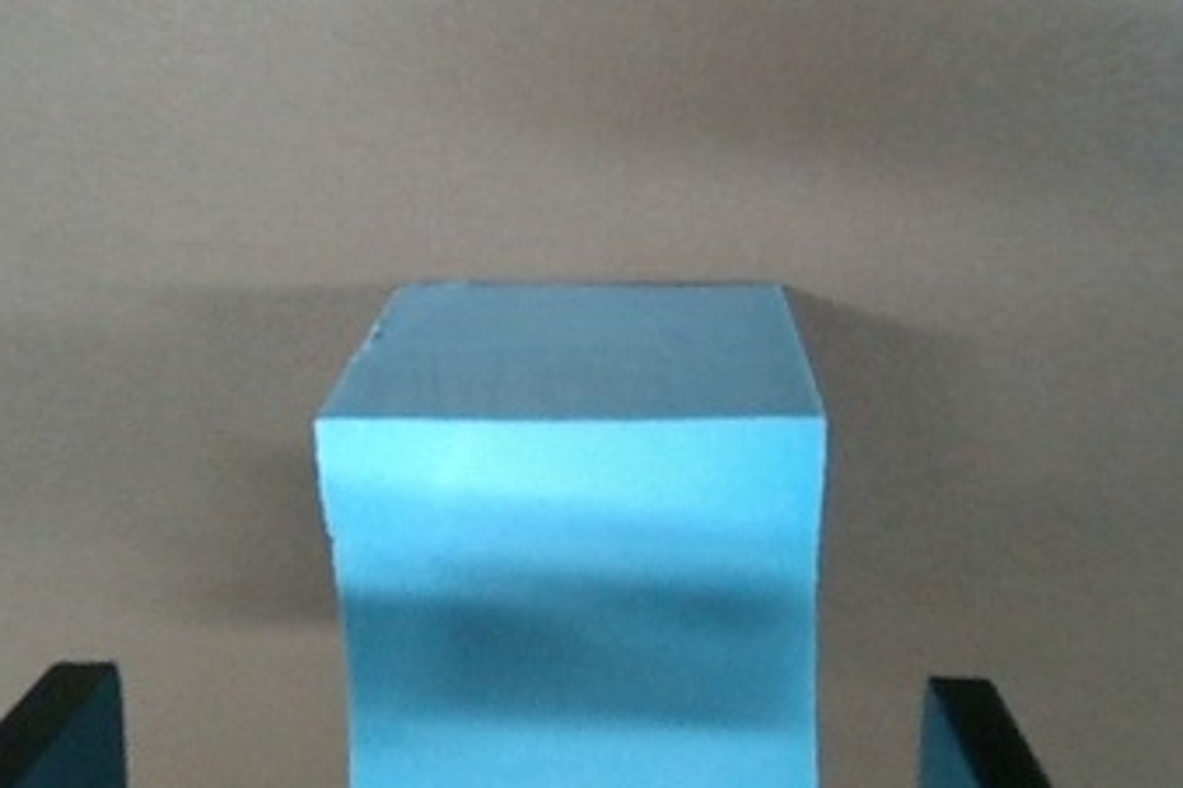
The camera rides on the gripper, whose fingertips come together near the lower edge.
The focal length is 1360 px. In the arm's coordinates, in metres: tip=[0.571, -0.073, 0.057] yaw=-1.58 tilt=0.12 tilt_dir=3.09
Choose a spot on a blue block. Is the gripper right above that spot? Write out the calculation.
Blue block: pixel (572, 474)
Spot straight below the gripper: (524, 755)
Error right in the picture: about 0.007 m
Error up in the picture: about 0.040 m
Picture right, in the arm's axes = (cos(yaw), sin(yaw)) = (cos(-1.58), sin(-1.58)) = (-0.009, -1.000)
Picture up, in the arm's axes = (-sin(yaw), cos(yaw)) = (1.000, -0.009)
Move = error right * picture right + error up * picture up = 0.007 * (-0.009, -1.000) + 0.040 * (1.000, -0.009) = (0.040, -0.007) m
Target = tip + move = (0.571, -0.073) + (0.040, -0.007) = (0.611, -0.080) m
Distance to move = sqrt(0.040^2 + (-0.007)^2) = 0.041 m
Lined up (within 0.02 m)? 0.041 >= 0.02, so no
